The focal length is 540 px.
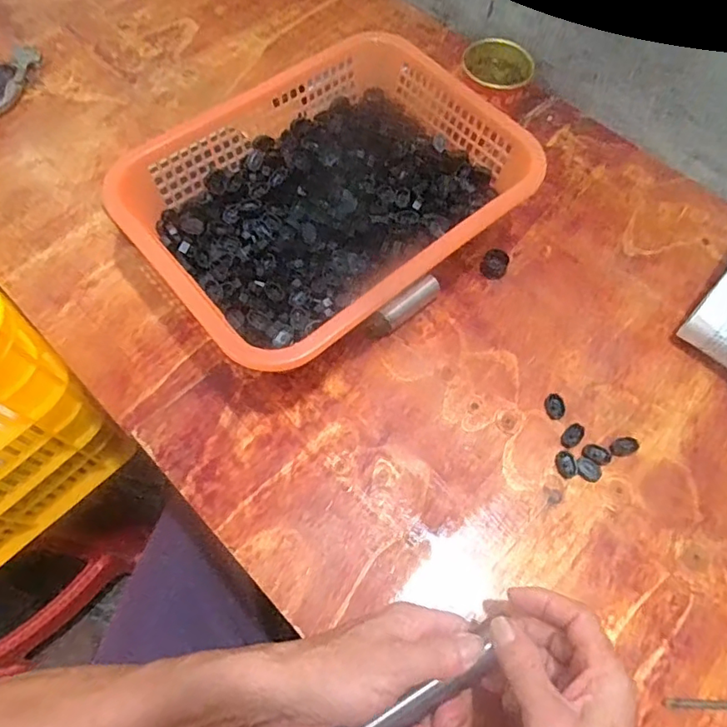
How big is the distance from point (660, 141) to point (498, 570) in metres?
0.49

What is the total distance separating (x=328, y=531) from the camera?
426mm

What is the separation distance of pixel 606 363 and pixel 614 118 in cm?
30.3

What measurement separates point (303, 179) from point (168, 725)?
1.468 ft

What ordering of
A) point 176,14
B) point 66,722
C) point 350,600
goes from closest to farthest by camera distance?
point 66,722, point 350,600, point 176,14

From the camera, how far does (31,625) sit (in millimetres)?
841

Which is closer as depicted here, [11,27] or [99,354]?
[99,354]

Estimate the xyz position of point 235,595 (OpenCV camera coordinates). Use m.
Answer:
(-0.128, 0.231, 0.536)

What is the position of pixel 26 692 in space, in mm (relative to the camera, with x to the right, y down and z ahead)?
(-194, 189, 309)

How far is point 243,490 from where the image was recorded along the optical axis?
43.9 centimetres

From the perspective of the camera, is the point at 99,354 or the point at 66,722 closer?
the point at 66,722

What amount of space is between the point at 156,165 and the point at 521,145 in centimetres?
32.9

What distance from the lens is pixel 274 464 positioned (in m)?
0.45

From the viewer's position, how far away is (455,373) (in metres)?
0.49

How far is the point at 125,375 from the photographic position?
18.90 inches

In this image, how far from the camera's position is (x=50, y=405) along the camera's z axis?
1.680 ft

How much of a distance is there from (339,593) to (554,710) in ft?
0.55

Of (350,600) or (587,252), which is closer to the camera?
(350,600)

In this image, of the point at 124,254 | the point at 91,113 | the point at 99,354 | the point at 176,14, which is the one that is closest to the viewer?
the point at 99,354

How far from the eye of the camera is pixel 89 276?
519mm

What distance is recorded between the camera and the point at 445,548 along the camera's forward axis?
1.387 ft

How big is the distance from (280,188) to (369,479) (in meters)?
0.29

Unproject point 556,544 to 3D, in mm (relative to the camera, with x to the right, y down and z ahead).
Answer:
(152, 142, 425)
